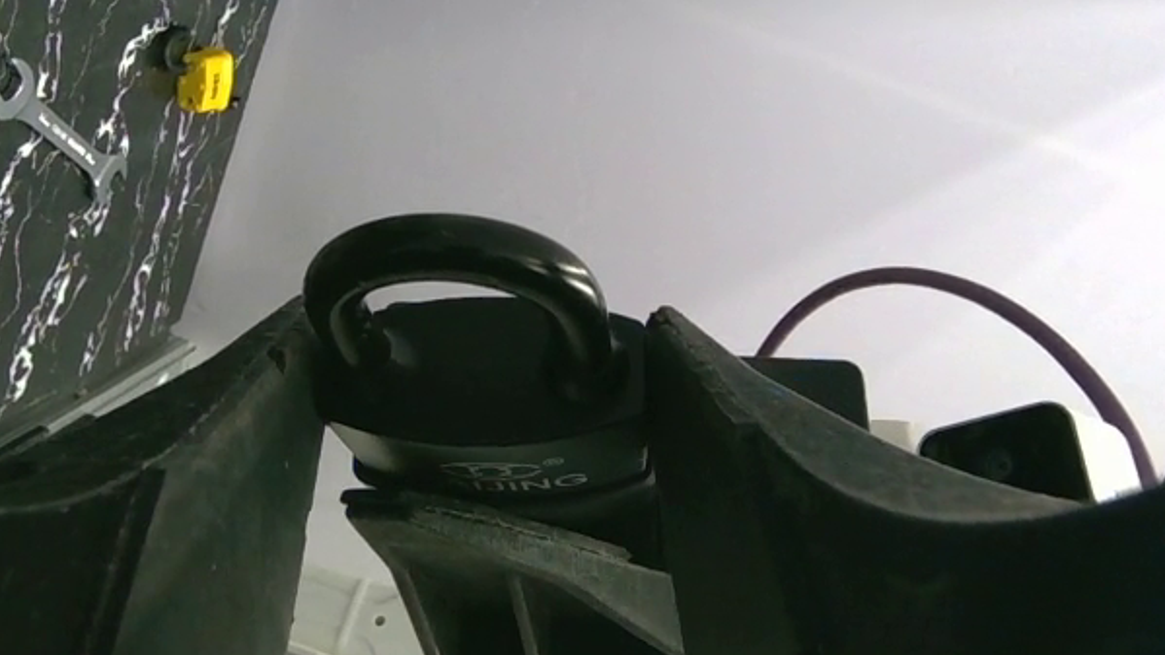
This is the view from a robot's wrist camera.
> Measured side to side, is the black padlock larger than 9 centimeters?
no
